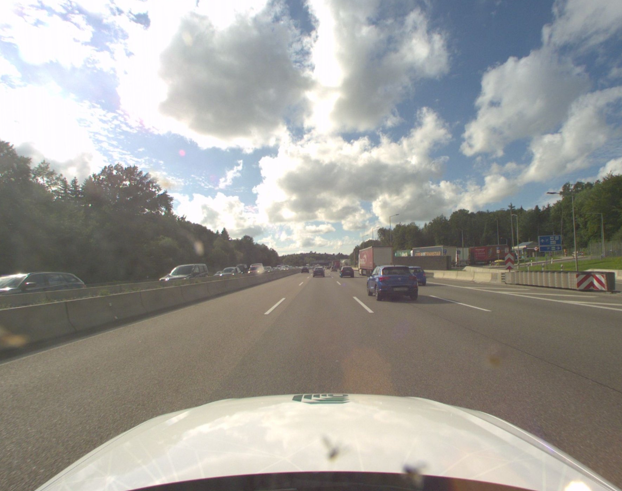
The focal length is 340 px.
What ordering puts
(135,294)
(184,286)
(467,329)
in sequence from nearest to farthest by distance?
(467,329), (135,294), (184,286)

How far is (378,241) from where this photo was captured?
4138 centimetres

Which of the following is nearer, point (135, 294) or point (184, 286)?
point (135, 294)

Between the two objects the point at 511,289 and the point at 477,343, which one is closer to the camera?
the point at 477,343

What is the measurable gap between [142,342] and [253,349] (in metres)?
2.64

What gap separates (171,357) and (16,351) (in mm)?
3395

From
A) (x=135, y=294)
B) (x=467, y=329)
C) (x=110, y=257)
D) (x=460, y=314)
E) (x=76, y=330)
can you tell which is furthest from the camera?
(x=110, y=257)

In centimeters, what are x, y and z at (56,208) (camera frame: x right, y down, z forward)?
(-4429, -626, 6061)

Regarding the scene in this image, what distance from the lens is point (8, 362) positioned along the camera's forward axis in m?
5.87

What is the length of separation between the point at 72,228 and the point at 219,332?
2724 inches

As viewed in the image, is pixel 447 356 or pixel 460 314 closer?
pixel 447 356

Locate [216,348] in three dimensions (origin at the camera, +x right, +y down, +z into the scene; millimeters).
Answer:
(-1804, 1962, 6478)

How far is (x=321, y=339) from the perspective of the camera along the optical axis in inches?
277

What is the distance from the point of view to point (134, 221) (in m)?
66.4

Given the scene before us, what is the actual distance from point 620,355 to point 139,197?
2815 inches

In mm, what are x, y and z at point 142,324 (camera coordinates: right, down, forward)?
(-4715, 2211, 9520)

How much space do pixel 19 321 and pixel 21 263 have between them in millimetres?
51809

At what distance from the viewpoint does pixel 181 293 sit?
50.5 ft

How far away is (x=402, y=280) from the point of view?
13.1 metres

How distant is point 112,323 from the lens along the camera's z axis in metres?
9.81

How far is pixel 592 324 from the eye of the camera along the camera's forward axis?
26.3 ft

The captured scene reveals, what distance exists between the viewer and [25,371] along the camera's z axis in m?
5.30

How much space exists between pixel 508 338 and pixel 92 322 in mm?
10145
